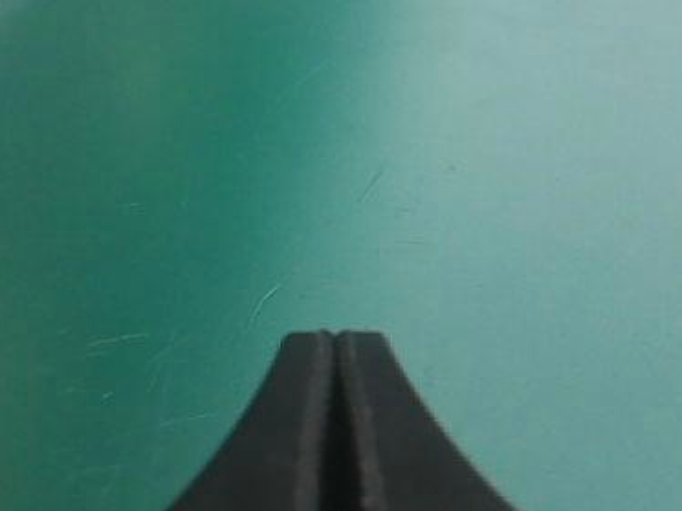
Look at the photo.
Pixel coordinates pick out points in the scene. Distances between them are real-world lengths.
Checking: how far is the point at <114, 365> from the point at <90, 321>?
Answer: 25 mm
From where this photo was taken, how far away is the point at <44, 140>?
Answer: 441 mm
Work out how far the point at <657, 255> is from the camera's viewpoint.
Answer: 388 mm
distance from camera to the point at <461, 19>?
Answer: 529 mm
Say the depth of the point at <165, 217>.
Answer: 402 mm
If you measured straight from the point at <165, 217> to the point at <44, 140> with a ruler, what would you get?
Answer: 88 mm
